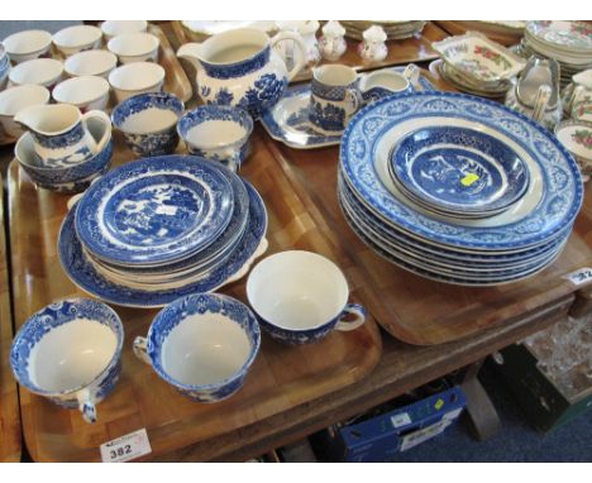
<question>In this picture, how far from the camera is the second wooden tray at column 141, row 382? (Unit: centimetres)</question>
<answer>72 cm</answer>
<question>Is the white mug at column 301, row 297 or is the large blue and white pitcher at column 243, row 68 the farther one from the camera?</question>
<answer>the large blue and white pitcher</answer>
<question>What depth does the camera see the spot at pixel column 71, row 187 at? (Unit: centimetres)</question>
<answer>87 cm</answer>
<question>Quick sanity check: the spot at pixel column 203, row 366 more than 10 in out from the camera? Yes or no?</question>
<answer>yes</answer>
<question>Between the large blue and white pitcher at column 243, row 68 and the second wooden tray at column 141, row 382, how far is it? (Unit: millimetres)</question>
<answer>400 mm</answer>
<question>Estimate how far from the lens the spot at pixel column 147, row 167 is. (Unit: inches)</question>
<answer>33 in</answer>
